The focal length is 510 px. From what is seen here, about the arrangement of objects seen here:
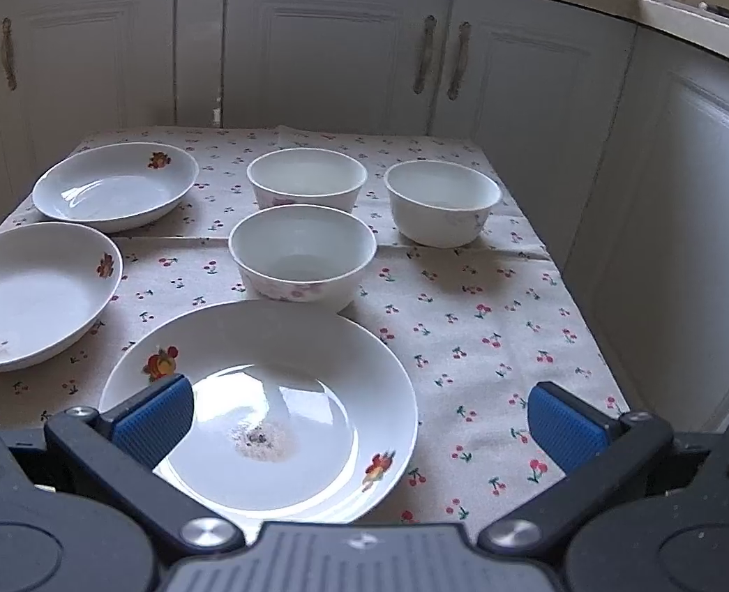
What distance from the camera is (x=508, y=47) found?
0.827 meters

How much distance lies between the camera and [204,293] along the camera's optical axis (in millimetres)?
409

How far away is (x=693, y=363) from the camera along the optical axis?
715 millimetres

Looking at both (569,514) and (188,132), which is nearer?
(569,514)

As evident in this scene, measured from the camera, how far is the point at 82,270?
39.7cm

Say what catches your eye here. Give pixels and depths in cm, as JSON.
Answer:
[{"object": "smeared plate", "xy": [269, 405], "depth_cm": 32.2}, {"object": "small table", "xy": [520, 314], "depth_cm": 42.2}]

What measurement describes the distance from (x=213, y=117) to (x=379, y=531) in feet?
3.047

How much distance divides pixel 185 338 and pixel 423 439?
0.168 meters

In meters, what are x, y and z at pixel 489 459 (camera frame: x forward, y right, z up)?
(0.304, 0.077, -0.102)

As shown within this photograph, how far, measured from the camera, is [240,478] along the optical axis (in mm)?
276

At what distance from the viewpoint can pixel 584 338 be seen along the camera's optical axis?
40.6 cm

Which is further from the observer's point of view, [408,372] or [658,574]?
[408,372]

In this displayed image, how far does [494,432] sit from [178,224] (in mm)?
351

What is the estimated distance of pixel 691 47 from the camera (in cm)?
66.4

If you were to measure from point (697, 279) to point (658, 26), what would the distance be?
0.428m

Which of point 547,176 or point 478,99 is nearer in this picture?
point 478,99

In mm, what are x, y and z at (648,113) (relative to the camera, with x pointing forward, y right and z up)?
(813, 526, 329)

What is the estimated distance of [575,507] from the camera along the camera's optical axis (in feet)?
0.205
